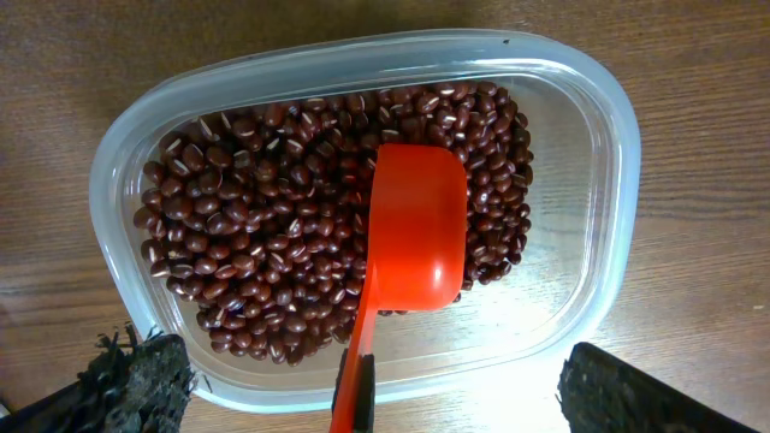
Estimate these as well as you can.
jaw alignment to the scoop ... 1.0 centimetres right, 0.9 centimetres up
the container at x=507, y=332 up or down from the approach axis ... Down
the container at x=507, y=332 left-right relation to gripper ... Right
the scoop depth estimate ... 12.0 centimetres
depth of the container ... 23.1 centimetres
